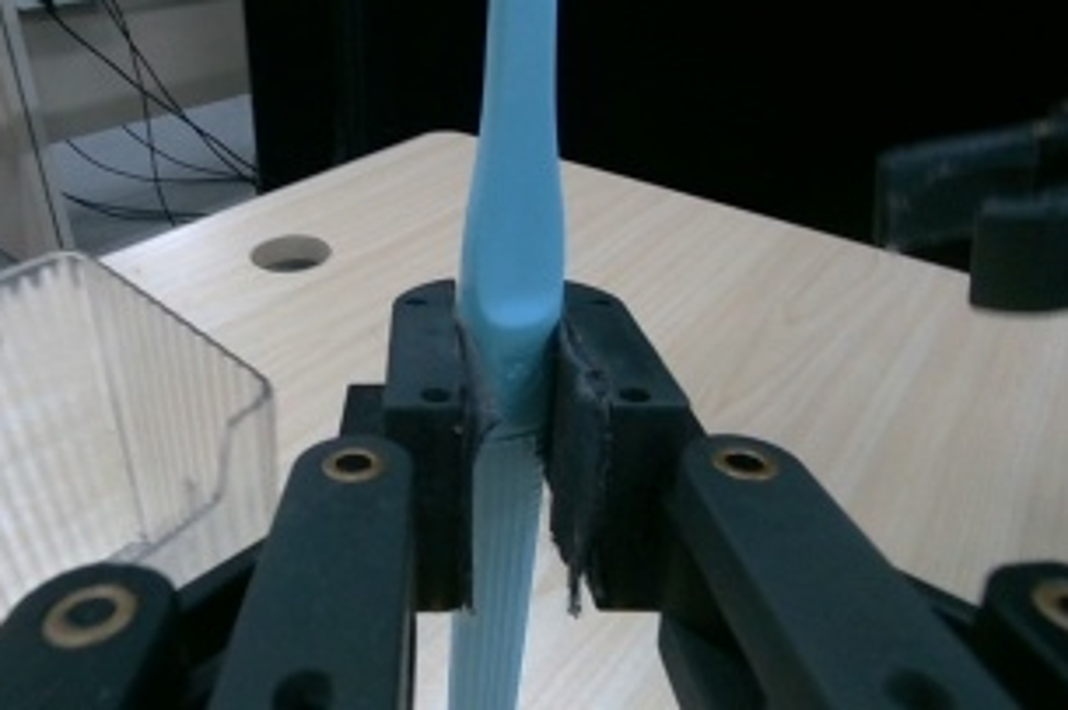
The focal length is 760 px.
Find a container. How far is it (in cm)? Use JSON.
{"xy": [22, 435], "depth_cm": 23.0}
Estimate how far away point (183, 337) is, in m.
0.203
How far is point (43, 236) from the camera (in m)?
1.704
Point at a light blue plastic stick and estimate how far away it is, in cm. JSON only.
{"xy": [509, 288], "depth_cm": 8.5}
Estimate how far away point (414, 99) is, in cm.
142.8
